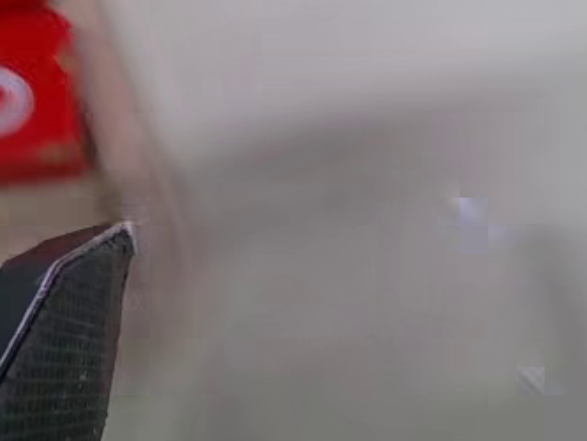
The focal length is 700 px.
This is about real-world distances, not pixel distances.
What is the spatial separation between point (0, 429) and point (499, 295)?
0.300 feet

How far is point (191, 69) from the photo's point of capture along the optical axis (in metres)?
0.136

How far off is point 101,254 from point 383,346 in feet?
0.173

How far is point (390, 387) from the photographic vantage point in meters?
0.117

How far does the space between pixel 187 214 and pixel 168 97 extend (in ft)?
0.082

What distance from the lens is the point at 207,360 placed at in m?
0.112

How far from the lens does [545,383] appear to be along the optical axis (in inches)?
4.70

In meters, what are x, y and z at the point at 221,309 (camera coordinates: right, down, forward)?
(-0.012, 0.015, 0.116)

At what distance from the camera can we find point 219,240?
122 millimetres

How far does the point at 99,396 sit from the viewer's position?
85 millimetres

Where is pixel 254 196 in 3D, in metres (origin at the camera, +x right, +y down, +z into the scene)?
(-0.007, -0.004, 0.127)

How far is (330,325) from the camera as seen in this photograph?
4.71 inches

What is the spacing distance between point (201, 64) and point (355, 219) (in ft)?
0.143

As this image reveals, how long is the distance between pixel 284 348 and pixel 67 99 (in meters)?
0.055

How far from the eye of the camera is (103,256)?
90 millimetres

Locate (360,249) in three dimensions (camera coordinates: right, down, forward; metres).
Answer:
(0.012, 0.005, 0.127)

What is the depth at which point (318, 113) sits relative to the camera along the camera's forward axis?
0.454ft

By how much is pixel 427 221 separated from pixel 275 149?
3.2 cm
